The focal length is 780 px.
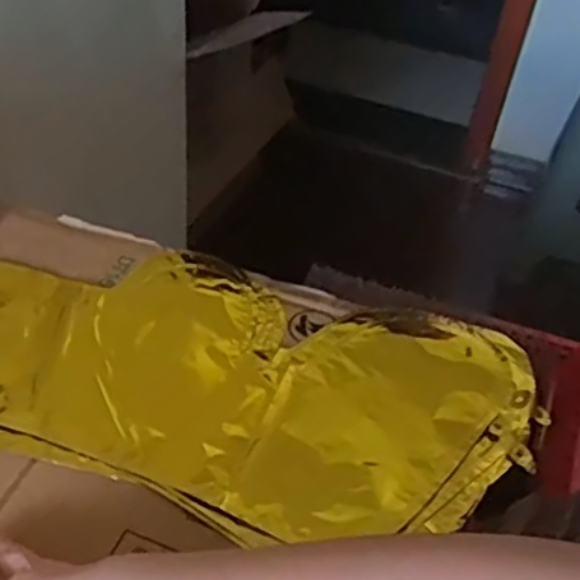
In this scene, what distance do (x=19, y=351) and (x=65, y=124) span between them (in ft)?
4.172

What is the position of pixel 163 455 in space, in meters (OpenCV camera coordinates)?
(-0.078, 0.103, 0.468)

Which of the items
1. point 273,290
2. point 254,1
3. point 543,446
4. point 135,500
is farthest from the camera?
point 254,1

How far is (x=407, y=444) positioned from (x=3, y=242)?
0.355 metres

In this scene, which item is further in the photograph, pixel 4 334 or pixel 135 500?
pixel 4 334

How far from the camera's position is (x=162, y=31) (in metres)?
1.455

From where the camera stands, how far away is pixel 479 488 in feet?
1.577

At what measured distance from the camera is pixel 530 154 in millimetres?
2384

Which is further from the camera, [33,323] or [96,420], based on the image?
[33,323]

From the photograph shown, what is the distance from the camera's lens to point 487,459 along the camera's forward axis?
1.649ft

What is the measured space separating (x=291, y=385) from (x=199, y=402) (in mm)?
64

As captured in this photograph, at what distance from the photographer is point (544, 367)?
40.26 inches

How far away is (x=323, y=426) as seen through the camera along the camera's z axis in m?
0.500

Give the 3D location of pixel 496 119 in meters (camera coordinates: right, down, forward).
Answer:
(0.576, -0.471, 2.355)

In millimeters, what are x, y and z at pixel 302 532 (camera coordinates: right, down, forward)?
(8, 141, 442)

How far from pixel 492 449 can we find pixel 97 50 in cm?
131.9

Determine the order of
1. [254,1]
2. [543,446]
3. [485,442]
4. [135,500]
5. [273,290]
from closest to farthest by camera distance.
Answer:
[135,500] < [485,442] < [273,290] < [543,446] < [254,1]

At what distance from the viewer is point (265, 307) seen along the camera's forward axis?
585mm

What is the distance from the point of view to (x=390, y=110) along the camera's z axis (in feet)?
9.489

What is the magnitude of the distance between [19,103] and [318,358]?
4.586 feet

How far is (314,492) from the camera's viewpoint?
0.465 m

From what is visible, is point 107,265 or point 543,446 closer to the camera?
point 107,265

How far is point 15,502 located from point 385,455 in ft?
0.744
